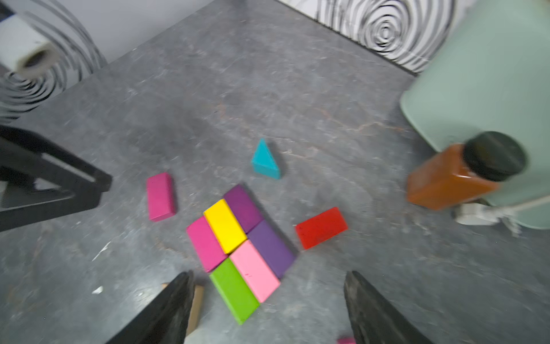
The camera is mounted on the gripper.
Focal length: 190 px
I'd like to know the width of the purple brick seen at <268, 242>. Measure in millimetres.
30
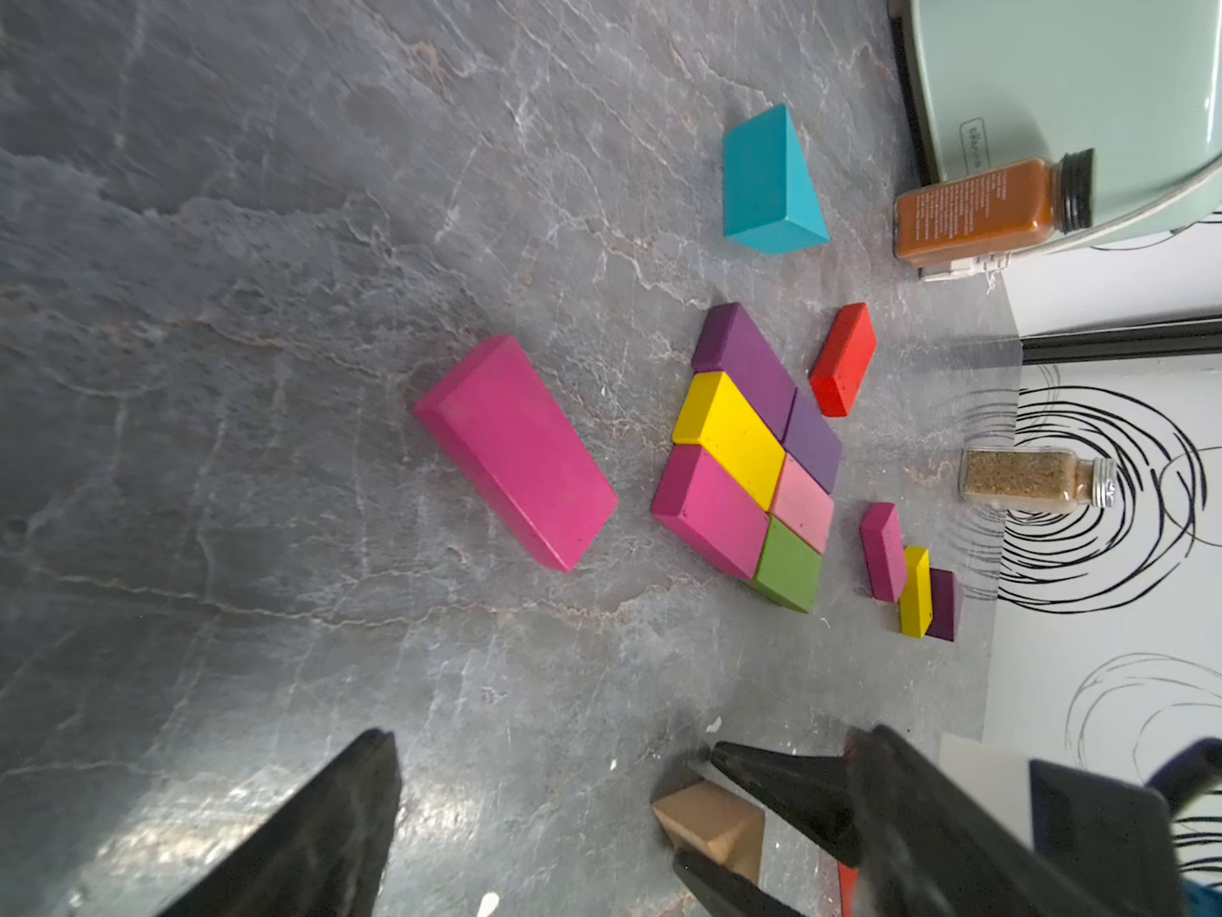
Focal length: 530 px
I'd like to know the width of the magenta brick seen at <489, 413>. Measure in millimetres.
30
